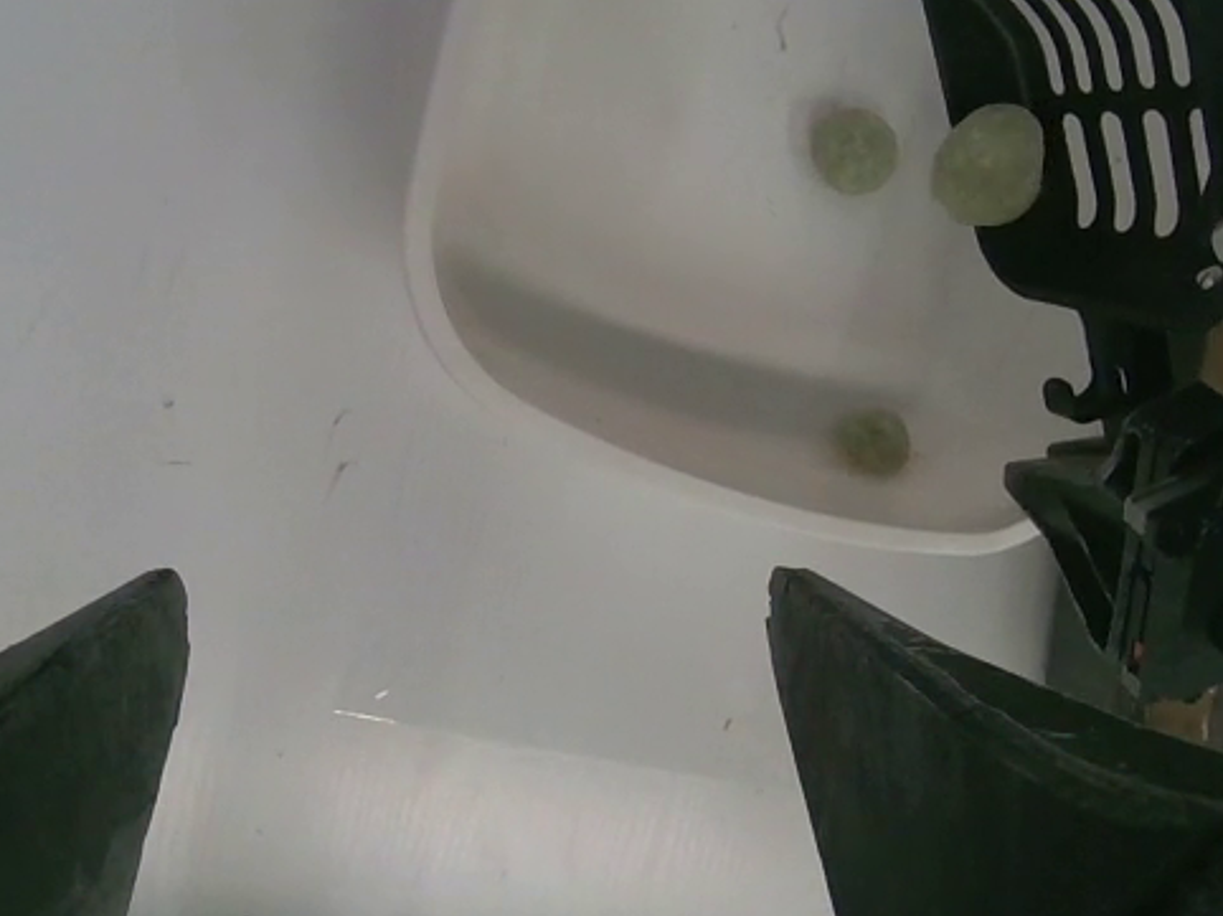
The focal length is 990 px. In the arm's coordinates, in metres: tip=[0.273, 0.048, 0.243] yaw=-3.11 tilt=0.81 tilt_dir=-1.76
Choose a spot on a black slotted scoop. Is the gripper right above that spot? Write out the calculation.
Black slotted scoop: pixel (1105, 1)
Going straight down, the gripper lands at: (344, 470)
Gap right in the image ≈ 0.186 m
Gap up in the image ≈ 0.129 m
Image right, in the arm's axes = (cos(yaw), sin(yaw)) = (cos(-3.11), sin(-3.11)) = (-1.000, -0.032)
Image up, in the arm's axes = (-sin(yaw), cos(yaw)) = (0.032, -1.000)
Move = gap right × image right + gap up × image up = 0.186 × (-1.000, -0.032) + 0.129 × (0.032, -1.000) = (-0.182, -0.135) m
Goal = tip + move = (0.273, 0.048) + (-0.182, -0.135) = (0.091, -0.087) m
Length of the move = √((-0.182)² + (-0.135)²) = 0.227 m
Lined up (within 0.02 m)? 0.227 ≥ 0.02, so no
